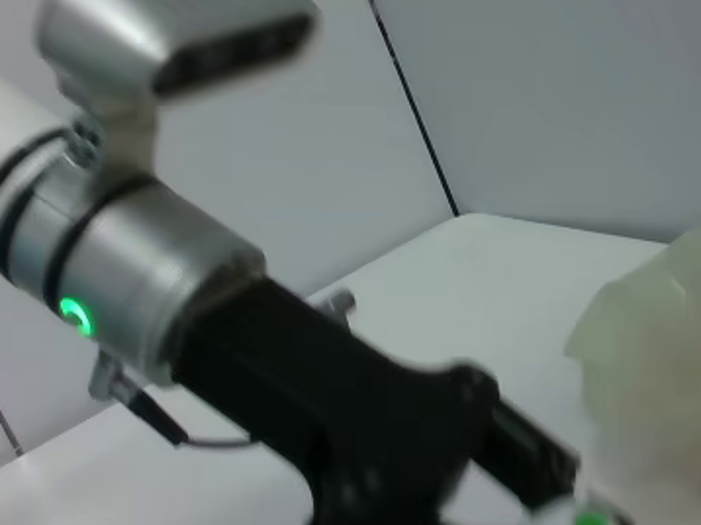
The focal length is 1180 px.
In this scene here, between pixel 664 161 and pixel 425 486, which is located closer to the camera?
pixel 425 486

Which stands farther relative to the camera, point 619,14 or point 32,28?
point 32,28

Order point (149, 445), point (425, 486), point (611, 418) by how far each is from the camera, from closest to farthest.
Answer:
point (425, 486)
point (611, 418)
point (149, 445)

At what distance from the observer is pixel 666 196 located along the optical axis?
778 mm

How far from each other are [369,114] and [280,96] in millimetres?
80

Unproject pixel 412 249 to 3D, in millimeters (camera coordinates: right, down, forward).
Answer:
(52, -11, 991)

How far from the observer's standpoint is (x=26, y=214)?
43.0cm

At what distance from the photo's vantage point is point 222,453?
0.765 meters

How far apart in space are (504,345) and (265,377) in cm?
36.1

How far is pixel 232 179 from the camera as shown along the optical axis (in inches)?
37.53

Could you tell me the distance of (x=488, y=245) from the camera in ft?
3.027

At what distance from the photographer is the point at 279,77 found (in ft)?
3.131

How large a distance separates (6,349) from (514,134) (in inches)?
16.32

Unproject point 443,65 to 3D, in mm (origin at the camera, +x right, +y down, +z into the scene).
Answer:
(74, -157, 934)

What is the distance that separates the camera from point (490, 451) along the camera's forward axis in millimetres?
421

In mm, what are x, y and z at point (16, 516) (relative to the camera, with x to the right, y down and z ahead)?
(-219, 166, 806)

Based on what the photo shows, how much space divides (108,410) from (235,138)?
23.3 centimetres

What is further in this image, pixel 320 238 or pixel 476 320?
pixel 320 238

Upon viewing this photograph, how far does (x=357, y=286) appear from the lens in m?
0.958

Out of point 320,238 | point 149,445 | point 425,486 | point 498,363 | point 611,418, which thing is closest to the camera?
point 425,486

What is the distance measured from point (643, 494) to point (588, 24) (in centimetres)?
34.1

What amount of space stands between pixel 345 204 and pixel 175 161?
0.151 meters

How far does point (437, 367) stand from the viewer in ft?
2.465
